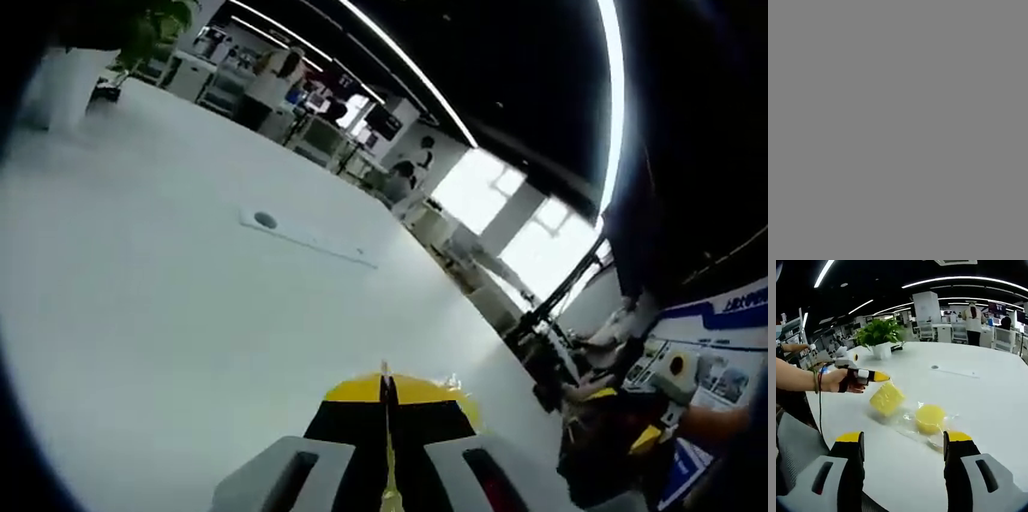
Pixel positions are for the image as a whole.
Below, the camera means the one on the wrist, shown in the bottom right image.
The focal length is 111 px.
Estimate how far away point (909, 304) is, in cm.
461.3
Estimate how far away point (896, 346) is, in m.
1.03
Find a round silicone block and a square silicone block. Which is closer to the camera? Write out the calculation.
Round silicone block: pixel (929, 418), depth ≈ 26.8 cm
Square silicone block: pixel (887, 398), depth ≈ 33.5 cm
Compare the depths: 26.8 < 33.5
Answer: round silicone block
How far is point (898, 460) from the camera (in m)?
0.22
